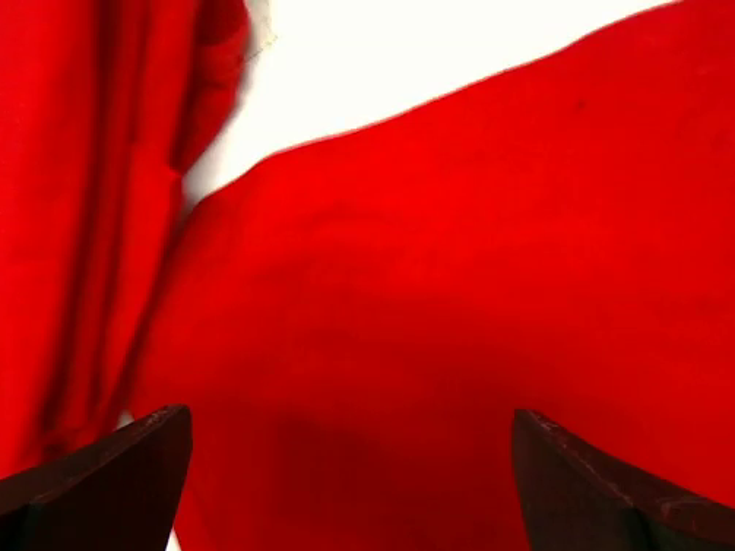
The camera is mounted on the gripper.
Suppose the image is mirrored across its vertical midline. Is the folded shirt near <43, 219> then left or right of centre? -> Right
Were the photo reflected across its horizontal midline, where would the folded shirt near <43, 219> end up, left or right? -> Left
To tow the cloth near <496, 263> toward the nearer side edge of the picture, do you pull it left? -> No
